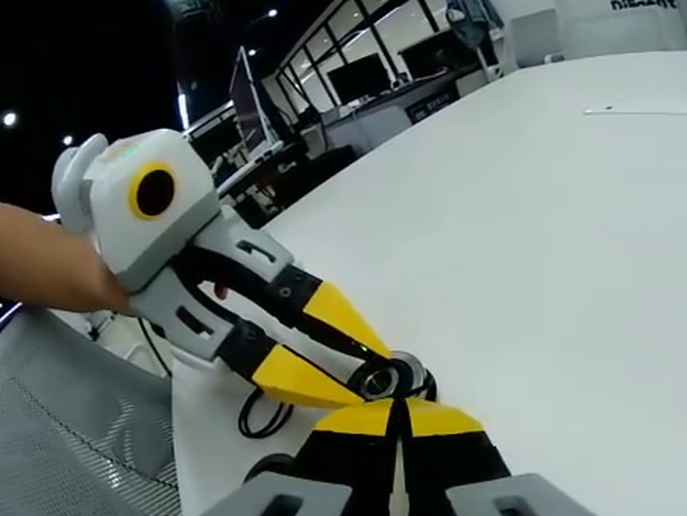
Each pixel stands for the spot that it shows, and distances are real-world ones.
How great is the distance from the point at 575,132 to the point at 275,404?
1.298ft

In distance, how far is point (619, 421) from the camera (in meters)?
0.07

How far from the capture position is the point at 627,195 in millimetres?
157

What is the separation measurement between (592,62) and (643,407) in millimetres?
916

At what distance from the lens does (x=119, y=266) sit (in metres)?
0.11

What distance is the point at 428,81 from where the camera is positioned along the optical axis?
6.121 feet

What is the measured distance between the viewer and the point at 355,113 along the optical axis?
2.20m

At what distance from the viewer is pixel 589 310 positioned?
119mm

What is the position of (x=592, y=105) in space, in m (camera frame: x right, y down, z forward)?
(0.340, -0.215, 0.310)

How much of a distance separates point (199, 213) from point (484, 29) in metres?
2.35

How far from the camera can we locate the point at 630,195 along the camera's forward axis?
154 mm

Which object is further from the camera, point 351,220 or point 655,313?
point 351,220

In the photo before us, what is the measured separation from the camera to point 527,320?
0.458 ft

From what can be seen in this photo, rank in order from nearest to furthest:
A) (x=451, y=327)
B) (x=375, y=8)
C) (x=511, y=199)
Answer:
(x=451, y=327) < (x=511, y=199) < (x=375, y=8)

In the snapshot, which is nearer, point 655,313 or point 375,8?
point 655,313

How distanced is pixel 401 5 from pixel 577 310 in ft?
12.90

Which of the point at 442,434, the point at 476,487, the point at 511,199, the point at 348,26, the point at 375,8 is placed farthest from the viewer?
the point at 348,26

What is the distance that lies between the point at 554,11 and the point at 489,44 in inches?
22.60

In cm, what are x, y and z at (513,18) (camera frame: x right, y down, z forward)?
(109.0, -164.0, 150.4)

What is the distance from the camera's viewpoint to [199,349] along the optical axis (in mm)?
133

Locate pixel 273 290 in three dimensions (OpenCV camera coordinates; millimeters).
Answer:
(-35, 16, 157)

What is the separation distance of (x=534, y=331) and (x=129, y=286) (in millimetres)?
189

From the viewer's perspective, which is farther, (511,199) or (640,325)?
(511,199)
